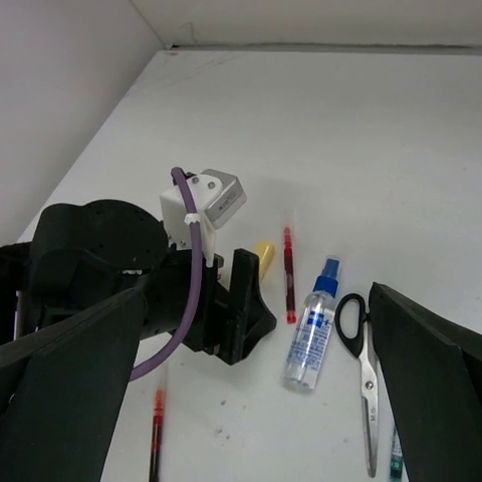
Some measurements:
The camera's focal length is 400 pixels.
If the scissors were pushed directly away from the centre of the photo, which way would it move in the image, left or right? -> right
Suppose a robot drags the scissors a little to the right. Relative to the image, is that toward the centre or away from the centre? -> away from the centre
